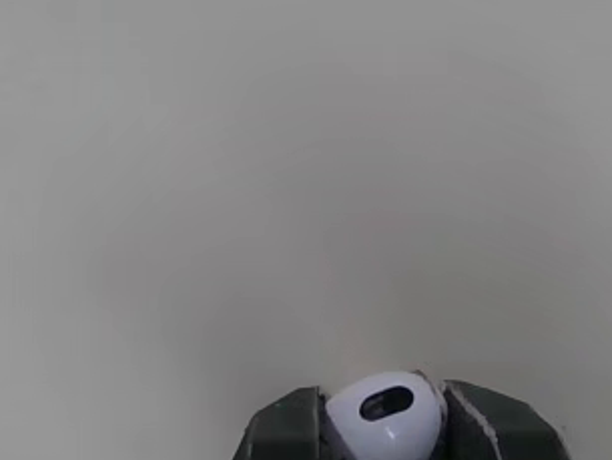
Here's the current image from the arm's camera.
Q: How far is pixel column 578, row 252 to pixel column 175, row 326 (cm)?
A: 5.5 cm
Q: How far is pixel column 89, row 404 to pixel column 183, row 159 (cm)?
A: 3.3 cm
Q: How far is pixel column 95, row 404 to pixel column 279, row 81 (cm)?
A: 4.8 cm
